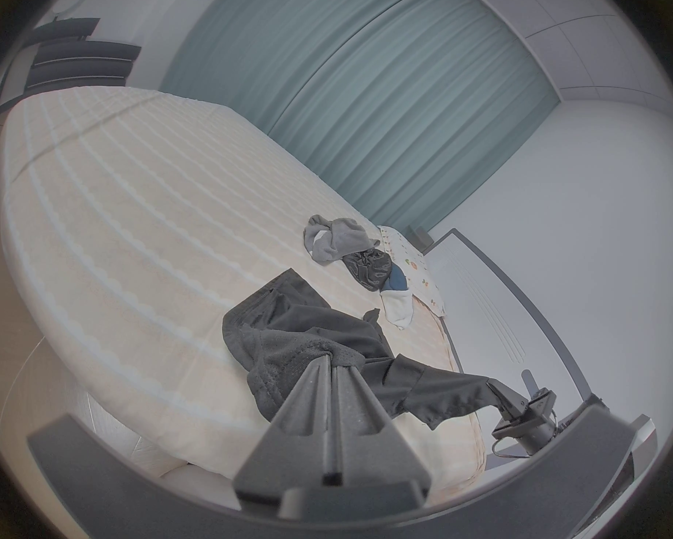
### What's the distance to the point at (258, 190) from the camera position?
I'd say 54.6 centimetres.

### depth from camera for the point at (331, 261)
Around 58.8 centimetres.

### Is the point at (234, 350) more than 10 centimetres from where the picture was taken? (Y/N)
Y

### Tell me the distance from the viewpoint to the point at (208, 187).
It's 38.7 centimetres away.

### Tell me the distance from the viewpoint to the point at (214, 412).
That's 16.3 centimetres.

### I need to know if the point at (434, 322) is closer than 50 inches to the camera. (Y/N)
Y

